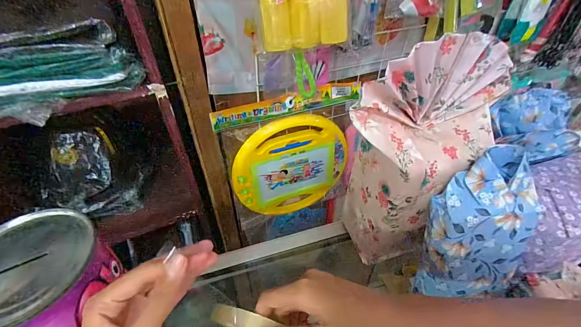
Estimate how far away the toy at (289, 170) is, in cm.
69.0
